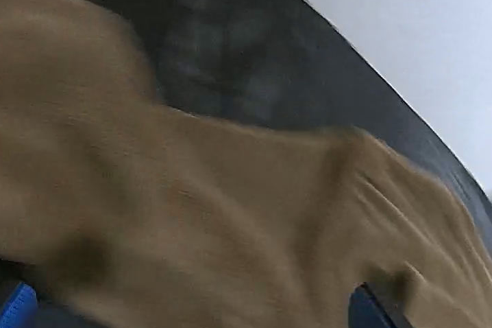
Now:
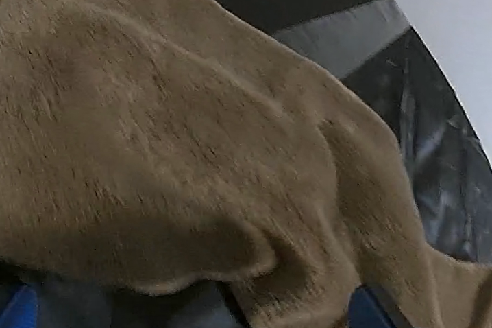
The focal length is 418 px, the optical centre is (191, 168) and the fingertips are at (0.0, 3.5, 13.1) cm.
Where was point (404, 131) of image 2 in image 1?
[197, 26]
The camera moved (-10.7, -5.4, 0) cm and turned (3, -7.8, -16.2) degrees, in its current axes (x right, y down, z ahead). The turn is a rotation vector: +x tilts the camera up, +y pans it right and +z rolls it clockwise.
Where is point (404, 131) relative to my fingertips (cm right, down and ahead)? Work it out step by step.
In image 1: (197, 26)
Lens distortion: too large to triangulate
Depth by eye ≈ 31.0 cm
Right of the camera ≈ 17.5 cm
Down from the camera ≈ -3.0 cm
From the fingertips = (right, down, depth) - fingertips = (17.5, -3.0, 31.0) - (0.0, 3.5, 13.1) = (17.5, -6.5, 17.9) cm
Would the fingertips close on that exact spot? no
